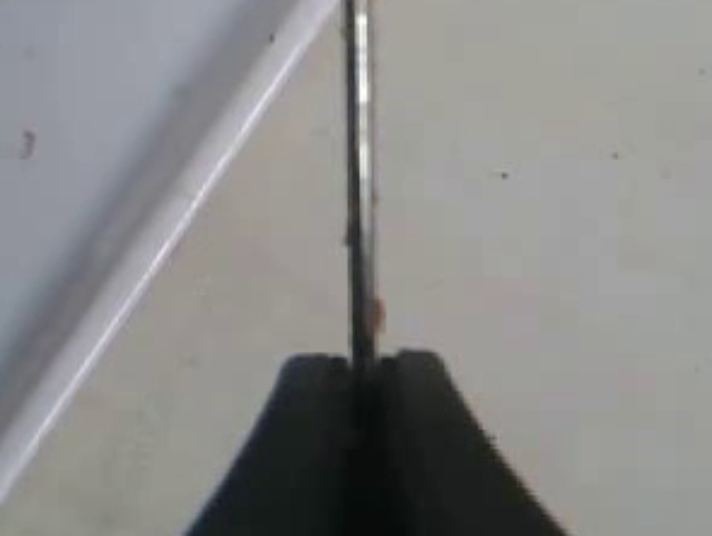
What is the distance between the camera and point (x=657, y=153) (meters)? 0.218 metres
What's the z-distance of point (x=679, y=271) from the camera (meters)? 0.215 metres
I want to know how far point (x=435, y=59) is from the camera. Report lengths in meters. 0.229 metres
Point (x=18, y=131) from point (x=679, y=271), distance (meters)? 0.134 metres
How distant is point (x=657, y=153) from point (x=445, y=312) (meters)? 0.049 metres
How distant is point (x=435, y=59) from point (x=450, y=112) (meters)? 0.011 metres
